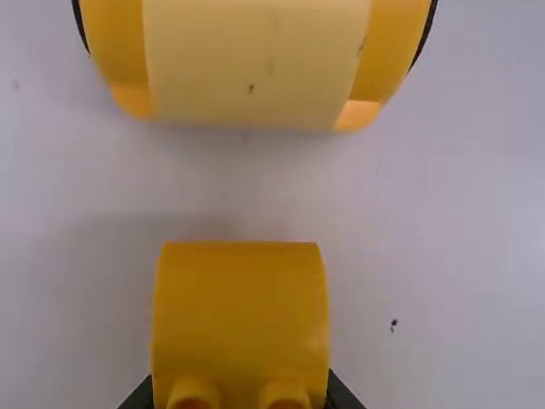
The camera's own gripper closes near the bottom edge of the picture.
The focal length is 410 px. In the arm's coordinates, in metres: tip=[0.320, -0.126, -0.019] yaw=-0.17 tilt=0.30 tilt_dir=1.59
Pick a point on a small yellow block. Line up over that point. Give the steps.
Small yellow block: at (239, 314)
Where the gripper would land: (239, 392)
Offset right in the image ≈ 0.002 m
Offset up in the image ≈ 0.025 m
Image right, in the arm's axes = (cos(yaw), sin(yaw)) = (cos(-0.17), sin(-0.17)) = (0.986, -0.169)
Image up, in the arm's axes = (-sin(yaw), cos(yaw)) = (0.169, 0.986)
Move = offset right · image right + offset up · image up = 0.002 · (0.986, -0.169) + 0.025 · (0.169, 0.986) = (0.006, 0.024) m
Goal = tip + move = (0.320, -0.126) + (0.006, 0.024) = (0.326, -0.102) m
Length of the move = √(0.006² + 0.024²) = 0.025 m
Already lined up (within 0.02 m)? 0.025 ≥ 0.02, so no
